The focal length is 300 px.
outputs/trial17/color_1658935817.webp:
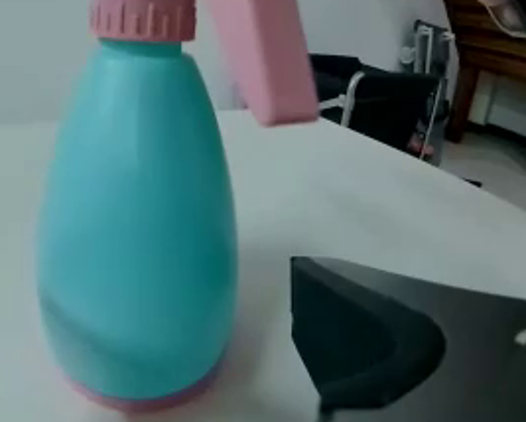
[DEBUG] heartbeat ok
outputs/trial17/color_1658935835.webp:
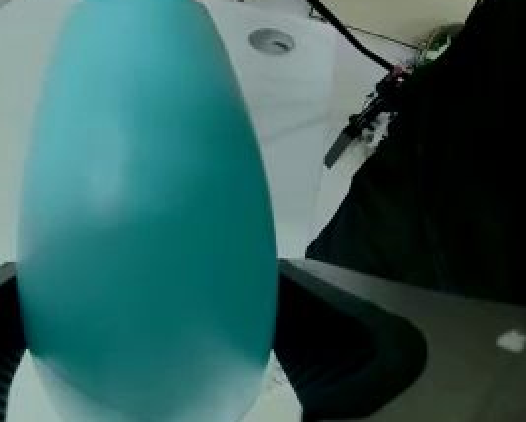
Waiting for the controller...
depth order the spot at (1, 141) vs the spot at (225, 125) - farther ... The spot at (1, 141).
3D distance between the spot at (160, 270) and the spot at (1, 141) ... 13.5 inches.
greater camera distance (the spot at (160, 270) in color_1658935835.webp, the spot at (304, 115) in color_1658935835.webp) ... The spot at (304, 115) in color_1658935835.webp.
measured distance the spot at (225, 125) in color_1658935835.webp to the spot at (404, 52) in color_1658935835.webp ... 86.2 inches.
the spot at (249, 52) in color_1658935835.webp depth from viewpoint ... 15.0 inches.
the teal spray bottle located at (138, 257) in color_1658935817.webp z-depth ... 2.7 inches.
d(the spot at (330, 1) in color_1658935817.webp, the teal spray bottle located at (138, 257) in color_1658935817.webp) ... 67.7 inches.
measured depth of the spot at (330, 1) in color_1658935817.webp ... 53.4 inches.
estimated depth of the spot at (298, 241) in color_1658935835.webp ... 11.4 inches.
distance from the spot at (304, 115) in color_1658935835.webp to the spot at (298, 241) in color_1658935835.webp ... 6.0 inches.
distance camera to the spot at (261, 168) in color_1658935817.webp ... 12.8 inches.
